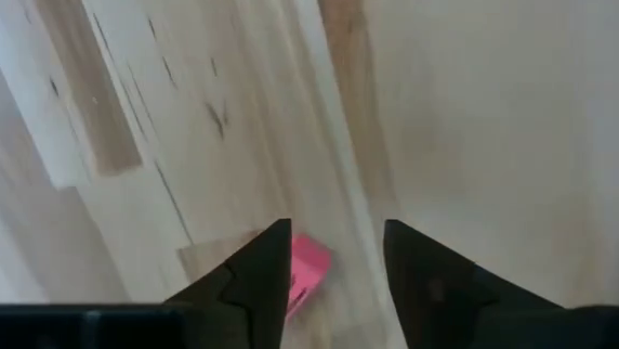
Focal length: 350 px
- Depth reading at the worktop at pixel (483, 107)?
1) 14 cm 2) 45 cm 3) 30 cm 4) 20 cm
- 1
- Distance of the point at (97, 28) from the lens?
1) 14 cm 2) 24 cm
- 1
- Tell me the distance between the camera and the pink eraser at pixel (308, 270).
1) 16 cm 2) 32 cm
- 1
- Could you estimate how far the point at (511, 338) is from the camera?
1) 10 cm 2) 5 cm
- 2
